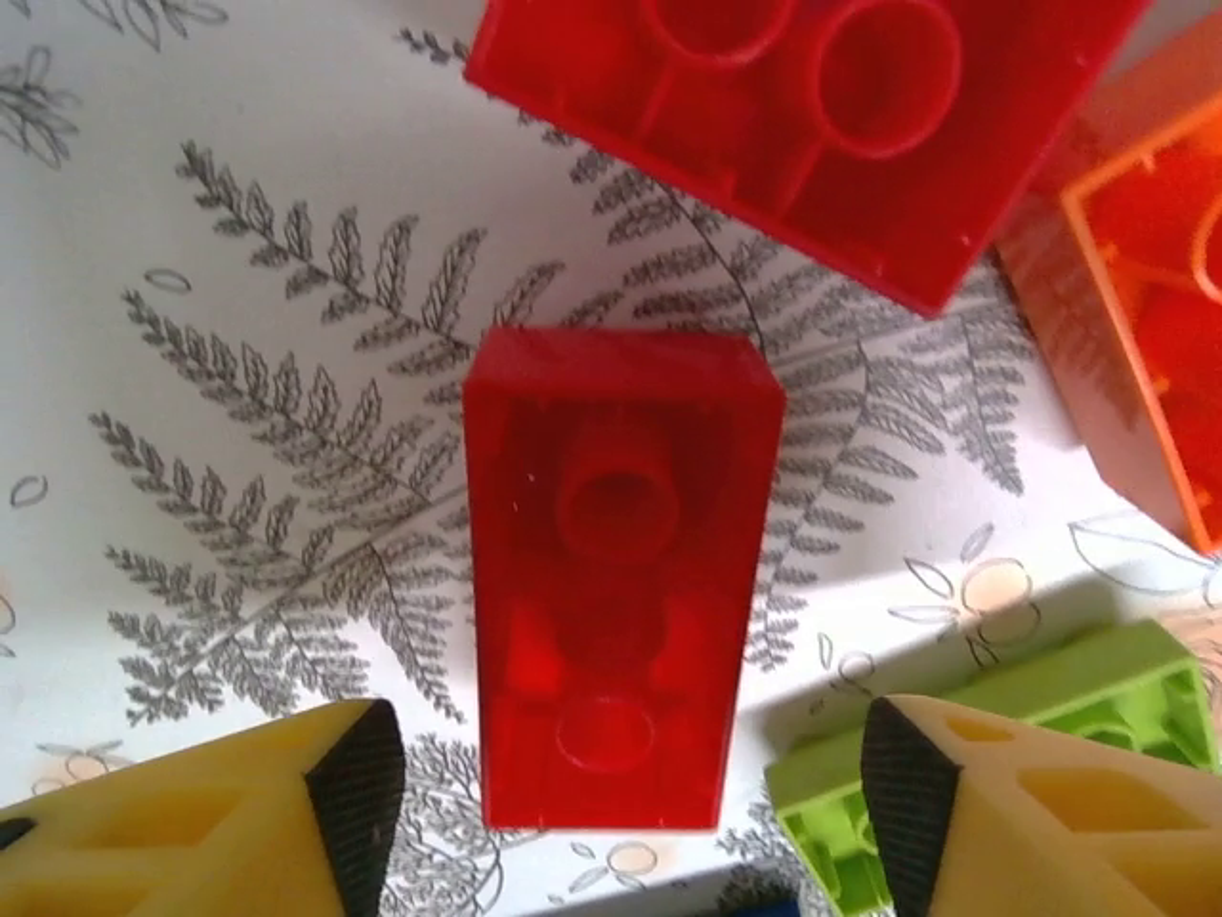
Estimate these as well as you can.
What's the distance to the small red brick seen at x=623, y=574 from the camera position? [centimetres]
Roughly 8.3 centimeters.
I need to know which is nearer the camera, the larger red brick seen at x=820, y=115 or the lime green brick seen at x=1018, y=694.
The larger red brick.
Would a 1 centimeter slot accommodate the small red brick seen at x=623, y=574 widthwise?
No.
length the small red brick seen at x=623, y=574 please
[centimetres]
Roughly 6.6 centimeters.
